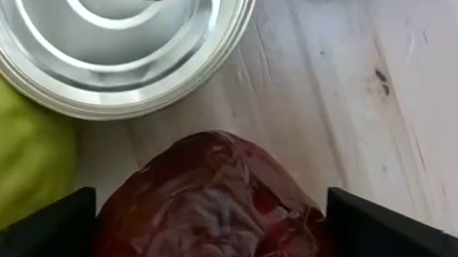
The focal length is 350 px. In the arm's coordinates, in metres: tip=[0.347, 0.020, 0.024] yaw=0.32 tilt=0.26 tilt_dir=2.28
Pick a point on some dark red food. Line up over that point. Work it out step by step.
Dark red food: pixel (209, 238)
Going straight down, the gripper lands at: (212, 201)
Offset right in the picture ≈ -0.001 m
Offset up in the picture ≈ 0.001 m
Picture right, in the arm's axes = (cos(yaw), sin(yaw)) = (cos(0.32), sin(0.32)) = (0.949, 0.315)
Picture up, in the arm's axes = (-sin(yaw), cos(yaw)) = (-0.315, 0.949)
Move = offset right × picture right + offset up × picture up = -0.001 × (0.949, 0.315) + 0.001 × (-0.315, 0.949) = (-0.001, 0.001) m
Goal = tip + move = (0.347, 0.020) + (-0.001, 0.001) = (0.346, 0.021) m
Distance to move = √((-0.001)² + 0.001²) = 0.001 m
Lined up to begin with (within 0.02 m)? 0.001 < 0.02, so yes
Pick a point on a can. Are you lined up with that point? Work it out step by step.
Can: pixel (107, 22)
Going straight down, the gripper lands at: (212, 201)
Offset right in the picture ≈ -0.031 m
Offset up in the picture ≈ 0.055 m
Picture right, in the arm's axes = (cos(yaw), sin(yaw)) = (cos(0.32), sin(0.32)) = (0.949, 0.315)
Picture up, in the arm's axes = (-sin(yaw), cos(yaw)) = (-0.315, 0.949)
Move = offset right × picture right + offset up × picture up = -0.031 × (0.949, 0.315) + 0.055 × (-0.315, 0.949) = (-0.047, 0.042) m
Goal = tip + move = (0.347, 0.020) + (-0.047, 0.042) = (0.300, 0.062) m
Distance to move = √((-0.047)² + 0.042²) = 0.063 m
Lined up (within 0.02 m)? 0.063 ≥ 0.02, so no
